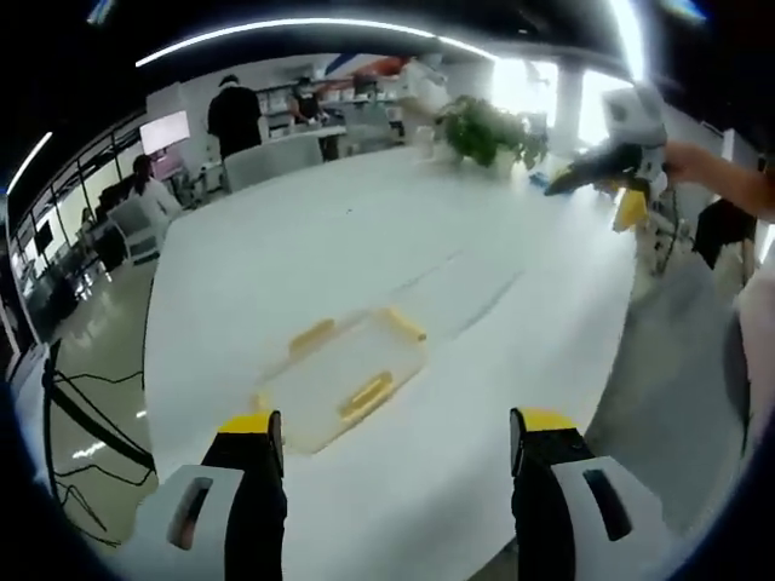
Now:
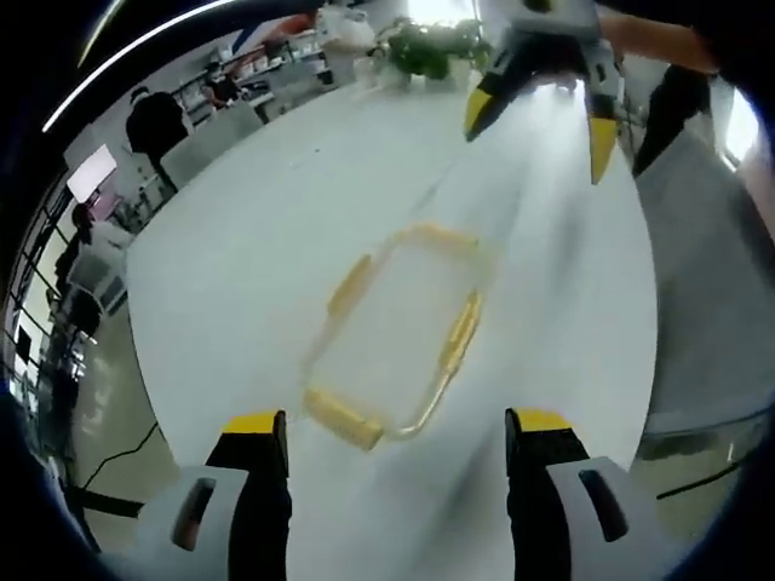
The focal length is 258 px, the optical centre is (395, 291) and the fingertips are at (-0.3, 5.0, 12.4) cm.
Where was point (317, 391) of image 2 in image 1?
[261, 399]
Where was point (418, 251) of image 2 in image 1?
[374, 328]
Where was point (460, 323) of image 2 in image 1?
[365, 392]
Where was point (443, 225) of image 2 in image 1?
[404, 315]
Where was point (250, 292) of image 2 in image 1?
[248, 311]
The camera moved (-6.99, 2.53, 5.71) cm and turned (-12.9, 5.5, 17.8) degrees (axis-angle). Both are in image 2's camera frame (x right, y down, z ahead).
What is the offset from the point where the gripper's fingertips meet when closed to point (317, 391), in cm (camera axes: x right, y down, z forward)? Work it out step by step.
In image 1: (261, 399)
Lens distortion: too large to triangulate
Depth by eye ≈ 18.4 cm
Right of the camera ≈ -6.0 cm
Down from the camera ≈ 7.9 cm
From the fingertips = (right, down, depth) − fingertips = (-6.0, 7.9, 18.4) − (-0.3, 5.0, 12.4) = (-5.7, 2.9, 6.0) cm
Between the fingers? no
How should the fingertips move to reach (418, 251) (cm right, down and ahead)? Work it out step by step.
In image 1: (374, 328)
Lens distortion: small
With the camera's turn undone = (374, 328) rotated by (12.9, -5.5, -17.8) degrees = (353, 279)
Parallax in x = 353 − 418 = -65 px
Pixels from centre = 353 − 395 = -42 px
Depth = (focal length × move right − pixels from centre × move ahead) / parallax = (258 × (-6.99) − (-42) × 5.71) / (-65) = (-1803.42 − (-239.82)) / (-65) = -1563.6 / (-65) = 24.1 cm
Right of the camera = (x − centre x) × depth / focal length = (418 − 395) × 24.1 / 258 = 2.1 cm
Down from the camera = (y − centre y) × depth / focal length = (251 − 291) × 24.1 / 258 = -3.7 cm
From the fingertips = (right, down, depth) − fingertips = (2.1, -3.7, 24.1) − (-0.3, 5.0, 12.4) = (2.4, -8.7, 11.7) cm
Between the fingers? no
